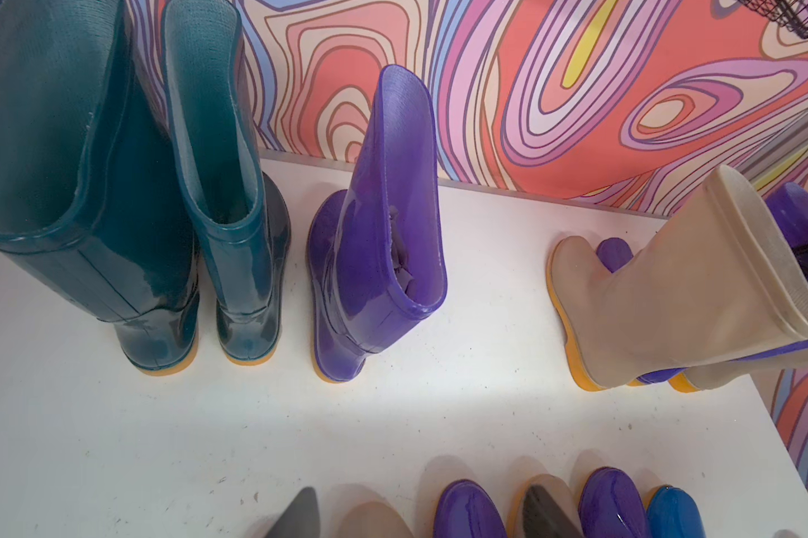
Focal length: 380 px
Work out how far the gripper fingertips are from the beige boot at (711,296). In m, please. Number only. Answer: 0.389
